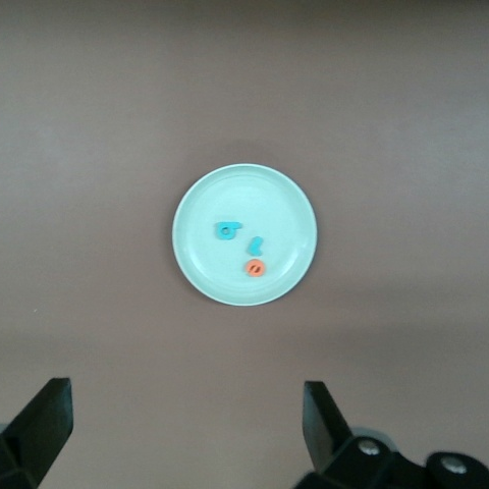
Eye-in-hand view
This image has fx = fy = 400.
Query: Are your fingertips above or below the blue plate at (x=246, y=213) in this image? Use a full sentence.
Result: In the image, the fingertips are below the blue plate at (x=246, y=213).
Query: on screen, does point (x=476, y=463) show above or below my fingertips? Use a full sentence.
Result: In the photo, point (x=476, y=463) is below the fingertips.
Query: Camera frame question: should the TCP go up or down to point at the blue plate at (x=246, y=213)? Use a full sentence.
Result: Pointing the TCP at the blue plate means moving it in the image up.
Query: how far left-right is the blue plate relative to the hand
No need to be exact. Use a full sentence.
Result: Laterally, the blue plate lies away from the gripper tips by 6 cm to the right.
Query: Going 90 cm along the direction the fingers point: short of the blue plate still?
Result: No.
